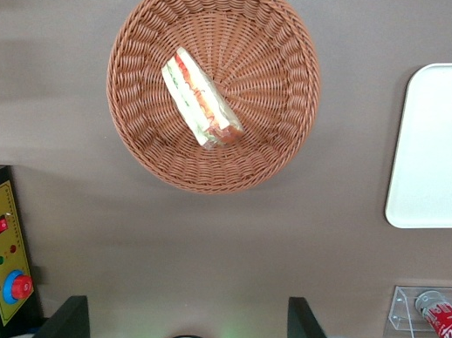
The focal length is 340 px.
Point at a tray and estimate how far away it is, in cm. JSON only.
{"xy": [445, 154], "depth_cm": 53.9}
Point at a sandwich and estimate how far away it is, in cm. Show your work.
Location: (201, 102)
Edge pixels: (179, 112), (215, 87)
Apparent size = sqrt((215 - 179)**2 + (112 - 87)**2) = 44 px
Real size ~ 5.6 cm
Distance from the camera = focal length * real size / apparent size = 340 * 5.6 / 44 = 43.3 cm
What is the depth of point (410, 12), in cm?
46.9
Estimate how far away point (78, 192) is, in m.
0.591
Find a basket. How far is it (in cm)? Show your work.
Location: (135, 145)
Edge pixels: (106, 86), (318, 86)
Apparent size = 318 - 106 = 212 px
Real size ~ 29.2 cm
Distance from the camera = focal length * real size / apparent size = 340 * 29.2 / 212 = 46.8 cm
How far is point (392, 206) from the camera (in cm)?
57.2
